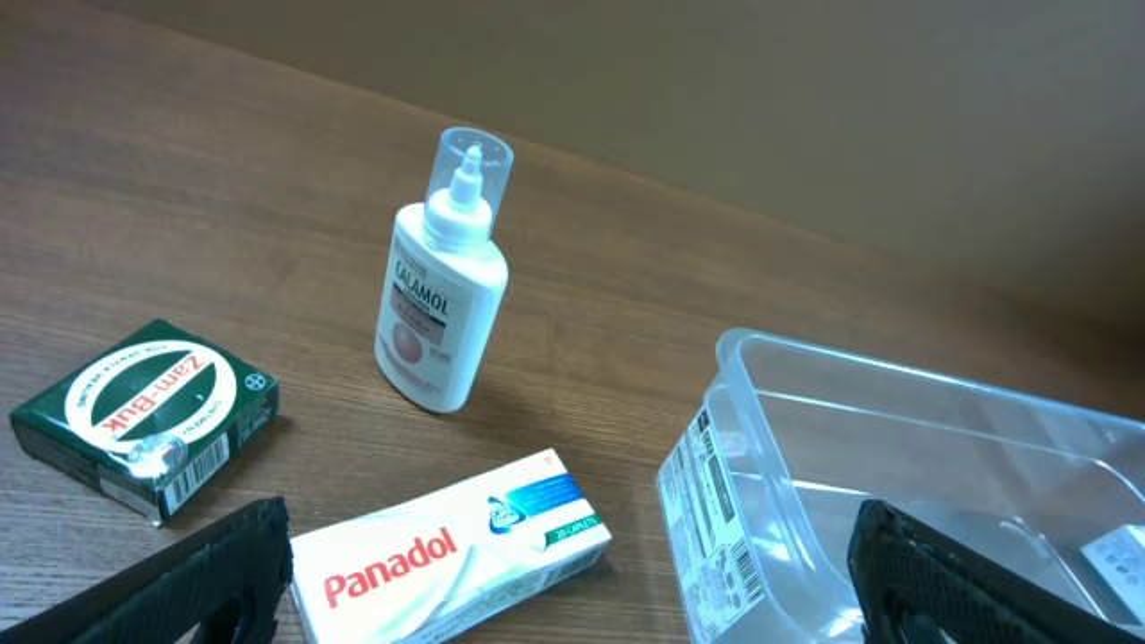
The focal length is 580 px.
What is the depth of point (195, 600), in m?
0.073
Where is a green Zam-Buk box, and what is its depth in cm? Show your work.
Location: (145, 421)
Edge pixels: (96, 359), (210, 476)
Size in pixels = √((210 − 96)² + (476 − 359)²) = 163 px
True size ≈ 6.5 cm
Depth = focal length × true size ÷ size in pixels = 580 × 6.5 ÷ 163 = 23.1 cm
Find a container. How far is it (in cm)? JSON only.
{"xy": [829, 428], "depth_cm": 30.1}
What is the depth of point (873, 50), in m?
0.558
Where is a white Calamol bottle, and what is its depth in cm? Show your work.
Location: (448, 274)
Edge pixels: (388, 257), (507, 281)
Size in pixels = √((507 − 388)² + (281 − 257)²) = 121 px
True size ≈ 5.6 cm
Depth = focal length × true size ÷ size in pixels = 580 × 5.6 ÷ 121 = 26.8 cm
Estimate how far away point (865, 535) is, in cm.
9.1
